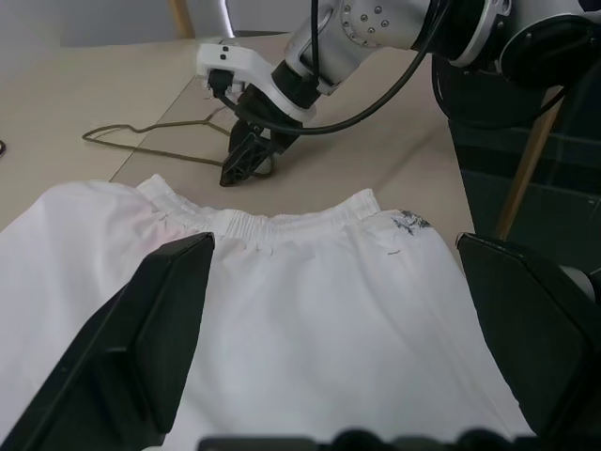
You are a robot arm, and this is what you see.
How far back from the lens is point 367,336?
I'd say 23.9 cm.
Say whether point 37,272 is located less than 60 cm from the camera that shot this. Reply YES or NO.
YES
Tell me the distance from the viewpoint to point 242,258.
It's 29.3 cm away.
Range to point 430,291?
24.5 cm or so.
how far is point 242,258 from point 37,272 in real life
It's about 16.5 cm.
